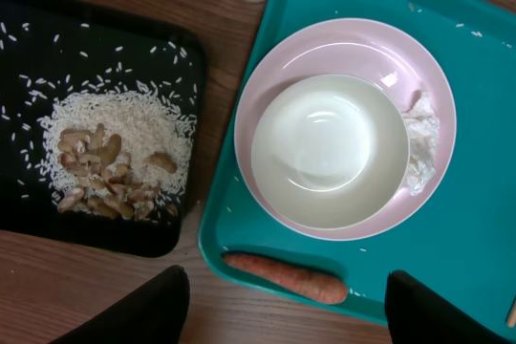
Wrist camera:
Q1. How far to go forward till I'm level with the round plate located at (358, 48)?
A1. 0.202 m along the approach axis.

Q2. In which lateral direction, left or right, does the round plate located at (358, 48) sit relative to the gripper?
A2. I'd say right.

Q3. Looking down the gripper's axis, how far ahead of the tips is the black tray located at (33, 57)?
A3. 0.200 m ahead.

Q4. The carrot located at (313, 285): offset from the fingertips, in the hand frame?
A4. 0.024 m to the right, 0.152 m down and 0.146 m forward, gripper frame.

Q5. Tell me how to nudge the arm so it's aiming right at the black tray.
A5. About 0.211 m to the left and 0.045 m up.

Q6. need to line the fingers up with the white bowl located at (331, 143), which way, left or right?
A6. Confirmed: right.

Q7. Tell me the distance from the camera to the white bowl.
A7. Its depth is about 0.276 m.

Q8. From the wrist camera's point of view, how high or low is the round plate located at (358, 48) relative to the gripper's aim?
A8. About 0.052 m up.

